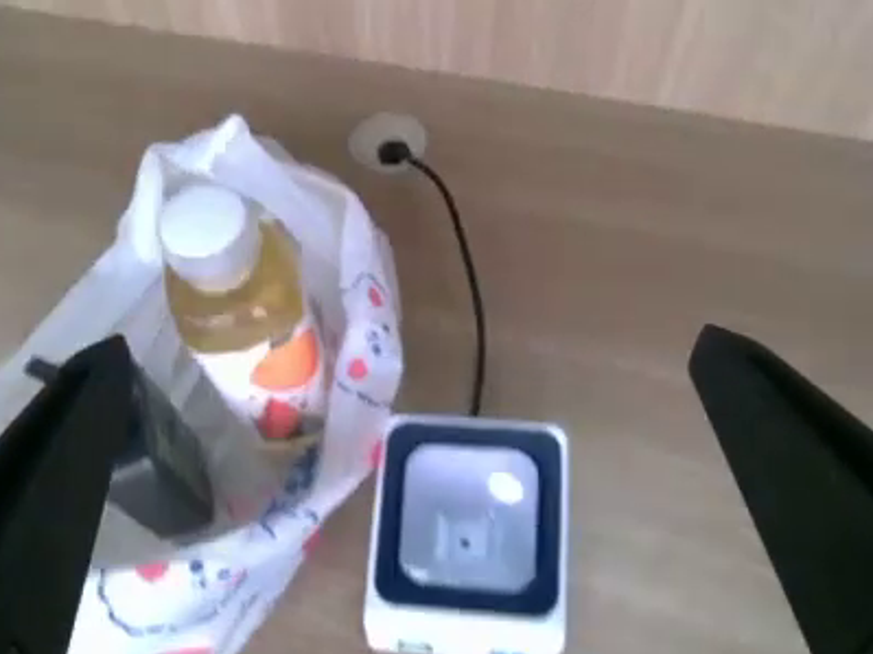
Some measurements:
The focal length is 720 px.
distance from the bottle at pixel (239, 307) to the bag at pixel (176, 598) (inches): 5.0
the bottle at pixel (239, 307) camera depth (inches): 12.0
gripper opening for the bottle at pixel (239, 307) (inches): 2.3
